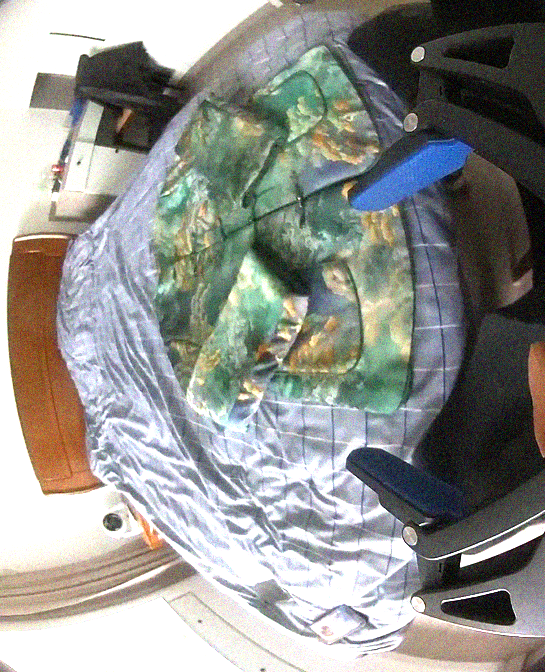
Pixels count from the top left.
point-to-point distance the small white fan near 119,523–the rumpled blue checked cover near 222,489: 1.769 metres
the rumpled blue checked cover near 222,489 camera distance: 0.540 metres
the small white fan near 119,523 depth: 1.520 metres
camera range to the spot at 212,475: 0.561 metres
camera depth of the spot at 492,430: 0.216 metres
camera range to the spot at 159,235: 0.632 metres
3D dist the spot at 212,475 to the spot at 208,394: 0.233 metres
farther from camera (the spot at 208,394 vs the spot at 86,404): The spot at 86,404
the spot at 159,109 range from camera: 1.328 metres
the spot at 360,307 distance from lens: 0.307 metres
